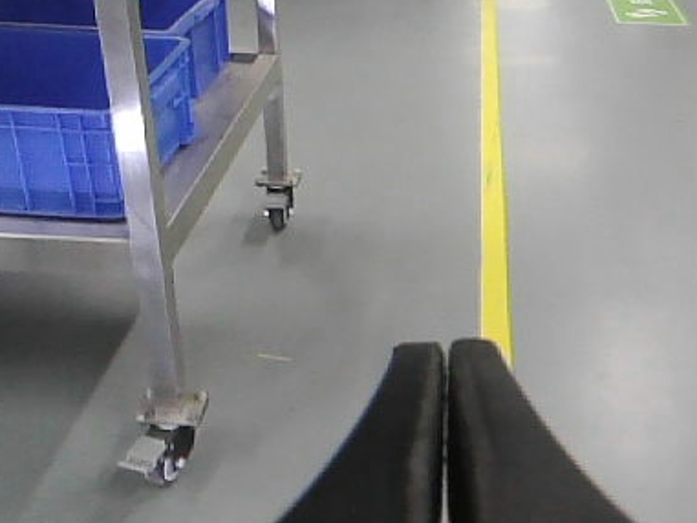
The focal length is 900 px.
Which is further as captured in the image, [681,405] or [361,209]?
[361,209]

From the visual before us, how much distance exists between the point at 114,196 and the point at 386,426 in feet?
4.07

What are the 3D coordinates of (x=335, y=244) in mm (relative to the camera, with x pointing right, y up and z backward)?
(-27, 38, -1975)

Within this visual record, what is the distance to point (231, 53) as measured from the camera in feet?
6.04

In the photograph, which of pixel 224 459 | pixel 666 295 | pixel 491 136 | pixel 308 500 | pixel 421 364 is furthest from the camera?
pixel 491 136

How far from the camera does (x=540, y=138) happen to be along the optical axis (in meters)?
2.42

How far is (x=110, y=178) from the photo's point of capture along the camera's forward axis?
127.4 cm

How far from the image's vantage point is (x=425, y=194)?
2150 millimetres

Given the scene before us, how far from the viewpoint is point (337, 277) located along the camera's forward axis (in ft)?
6.12

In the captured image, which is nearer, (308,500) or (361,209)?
(308,500)

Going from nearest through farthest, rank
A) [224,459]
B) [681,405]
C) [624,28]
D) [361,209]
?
[224,459]
[681,405]
[361,209]
[624,28]

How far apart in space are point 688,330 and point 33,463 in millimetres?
1143

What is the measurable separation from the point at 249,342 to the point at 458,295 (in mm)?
416

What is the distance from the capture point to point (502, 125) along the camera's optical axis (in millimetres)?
2492

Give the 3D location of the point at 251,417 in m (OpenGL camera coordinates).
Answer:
(-0.146, -0.239, -1.447)

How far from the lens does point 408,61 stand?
9.632ft

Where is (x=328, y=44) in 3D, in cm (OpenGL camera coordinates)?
(-7.1, 74.5, -308.1)

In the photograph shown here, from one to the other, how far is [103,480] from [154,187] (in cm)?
48.2

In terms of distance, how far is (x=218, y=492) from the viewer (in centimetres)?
132.1

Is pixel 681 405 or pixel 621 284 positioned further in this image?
pixel 621 284

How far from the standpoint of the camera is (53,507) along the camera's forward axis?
1382mm

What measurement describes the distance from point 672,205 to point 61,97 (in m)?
1.36

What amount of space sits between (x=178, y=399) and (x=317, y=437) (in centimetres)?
21.2
